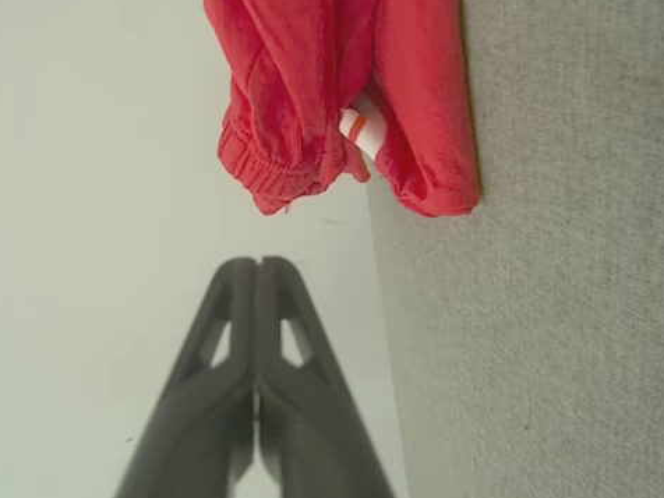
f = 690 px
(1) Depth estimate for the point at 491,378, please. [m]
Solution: 0.231 m
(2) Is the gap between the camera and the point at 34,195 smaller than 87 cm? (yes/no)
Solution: yes
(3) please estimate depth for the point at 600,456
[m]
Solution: 0.176 m
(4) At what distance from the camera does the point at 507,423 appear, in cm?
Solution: 22.6 cm
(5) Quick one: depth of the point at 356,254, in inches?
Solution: 24.4 in
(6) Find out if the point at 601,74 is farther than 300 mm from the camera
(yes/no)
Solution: no
